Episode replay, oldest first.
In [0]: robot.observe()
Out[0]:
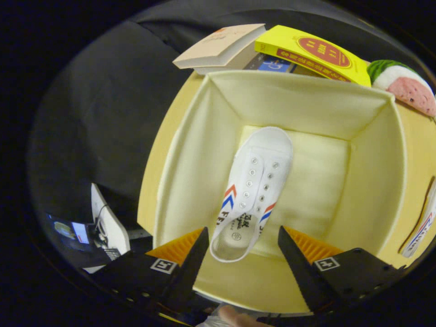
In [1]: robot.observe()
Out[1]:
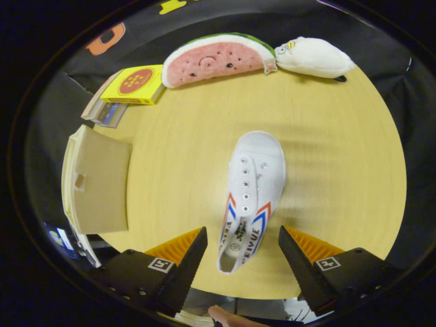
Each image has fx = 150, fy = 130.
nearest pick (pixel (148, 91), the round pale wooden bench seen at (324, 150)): the round pale wooden bench seen at (324, 150)
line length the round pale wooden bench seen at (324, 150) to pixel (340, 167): 5.1 cm
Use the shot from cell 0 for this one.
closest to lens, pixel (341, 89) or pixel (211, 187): pixel (341, 89)
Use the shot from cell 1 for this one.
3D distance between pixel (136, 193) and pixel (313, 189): 38.2 cm
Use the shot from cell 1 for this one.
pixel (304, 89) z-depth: 25.8 cm
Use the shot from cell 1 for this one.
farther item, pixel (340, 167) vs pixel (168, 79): pixel (168, 79)
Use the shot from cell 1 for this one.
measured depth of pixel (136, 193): 31.6 cm
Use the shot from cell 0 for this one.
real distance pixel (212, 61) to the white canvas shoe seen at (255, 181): 28.2 cm
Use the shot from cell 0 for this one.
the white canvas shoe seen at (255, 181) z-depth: 20.6 cm
